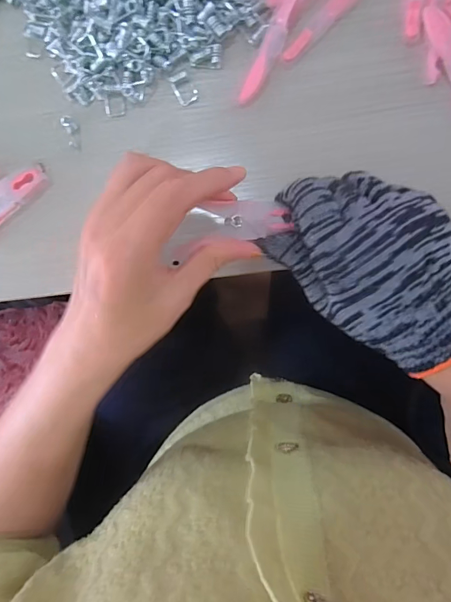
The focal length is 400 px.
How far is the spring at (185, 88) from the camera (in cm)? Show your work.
Edge pixels: (174, 73), (192, 104)
Physical size ≈ 2.6 cm
Size in the image = √((192 - 174)² + (104 - 73)²) = 36 px
Depth = focal length · physical size / size in the image = 400 · 2.6 / 36 = 28.9 cm
